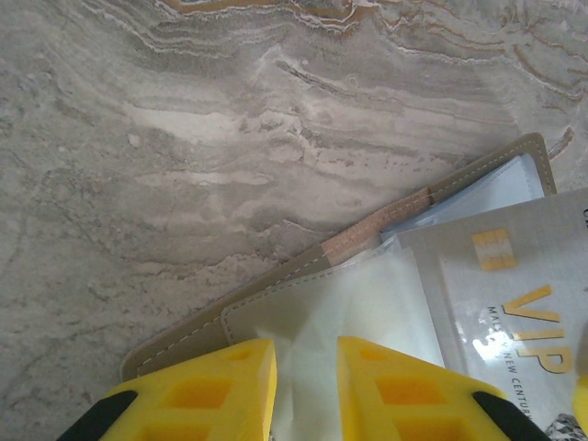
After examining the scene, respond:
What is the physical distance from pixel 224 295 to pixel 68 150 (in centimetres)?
4.9

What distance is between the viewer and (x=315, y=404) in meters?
0.101

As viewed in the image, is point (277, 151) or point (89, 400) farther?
point (277, 151)

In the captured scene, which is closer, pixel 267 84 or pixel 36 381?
pixel 36 381

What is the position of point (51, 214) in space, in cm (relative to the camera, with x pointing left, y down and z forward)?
(5.3, -0.1, 7.7)

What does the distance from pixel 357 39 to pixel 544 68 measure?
102 mm

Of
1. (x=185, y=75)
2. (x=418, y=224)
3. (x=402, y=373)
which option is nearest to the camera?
(x=402, y=373)

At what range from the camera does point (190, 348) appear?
0.291ft

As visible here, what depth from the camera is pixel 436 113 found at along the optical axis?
12.9 cm

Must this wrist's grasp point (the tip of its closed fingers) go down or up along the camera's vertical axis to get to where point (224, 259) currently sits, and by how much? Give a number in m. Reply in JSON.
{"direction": "up", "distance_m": 0.025}

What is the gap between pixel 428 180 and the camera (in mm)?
126

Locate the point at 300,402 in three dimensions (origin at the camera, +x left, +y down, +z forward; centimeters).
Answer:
(-0.1, 5.0, 9.9)

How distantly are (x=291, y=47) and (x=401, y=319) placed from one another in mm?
87

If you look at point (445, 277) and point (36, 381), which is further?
point (445, 277)

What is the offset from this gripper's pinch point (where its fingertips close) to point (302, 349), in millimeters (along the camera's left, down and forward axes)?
(0, 1, 7)

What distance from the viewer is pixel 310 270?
10.3 centimetres

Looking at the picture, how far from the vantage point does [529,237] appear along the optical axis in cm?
9.2

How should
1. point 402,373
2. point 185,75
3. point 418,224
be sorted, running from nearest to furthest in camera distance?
point 402,373 < point 185,75 < point 418,224

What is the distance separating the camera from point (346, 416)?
73 millimetres

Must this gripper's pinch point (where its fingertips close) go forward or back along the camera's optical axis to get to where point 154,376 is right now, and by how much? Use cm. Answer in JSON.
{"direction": "back", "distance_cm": 2.4}

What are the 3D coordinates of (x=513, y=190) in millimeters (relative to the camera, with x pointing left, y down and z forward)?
(-78, -11, 129)

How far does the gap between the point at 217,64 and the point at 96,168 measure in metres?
0.040

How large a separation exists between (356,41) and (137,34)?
0.212 ft

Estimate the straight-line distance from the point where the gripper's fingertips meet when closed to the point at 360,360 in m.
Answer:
0.022

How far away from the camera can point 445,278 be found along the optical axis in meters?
0.104

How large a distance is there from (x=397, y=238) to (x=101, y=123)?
0.084 m

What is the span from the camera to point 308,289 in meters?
0.101
